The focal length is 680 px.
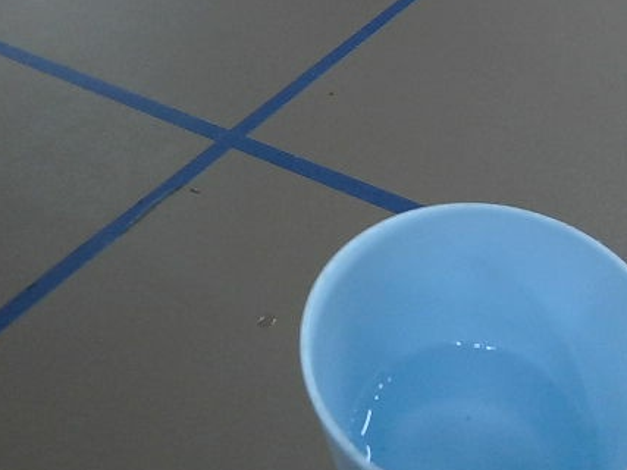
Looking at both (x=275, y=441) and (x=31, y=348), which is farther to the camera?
(x=31, y=348)

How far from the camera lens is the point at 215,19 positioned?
428mm

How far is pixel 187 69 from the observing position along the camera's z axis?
0.387 meters

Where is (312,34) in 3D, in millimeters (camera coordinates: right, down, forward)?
(-1, -121, 404)

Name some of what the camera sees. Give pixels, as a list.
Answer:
- water (477, 435)

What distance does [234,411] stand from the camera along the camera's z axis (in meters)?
0.228

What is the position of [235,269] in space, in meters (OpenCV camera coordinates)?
(-0.031, 0.014, 0.274)

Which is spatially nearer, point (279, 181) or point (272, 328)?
point (272, 328)

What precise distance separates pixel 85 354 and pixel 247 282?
6.3 centimetres

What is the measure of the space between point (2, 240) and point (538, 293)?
230mm

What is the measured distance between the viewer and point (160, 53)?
1.322 ft

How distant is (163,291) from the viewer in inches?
10.61

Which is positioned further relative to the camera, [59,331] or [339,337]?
[59,331]

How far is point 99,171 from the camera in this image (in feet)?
1.075

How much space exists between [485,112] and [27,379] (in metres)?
0.233

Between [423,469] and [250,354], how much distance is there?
76 mm

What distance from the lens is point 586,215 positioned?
0.904 feet

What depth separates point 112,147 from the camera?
0.340 m
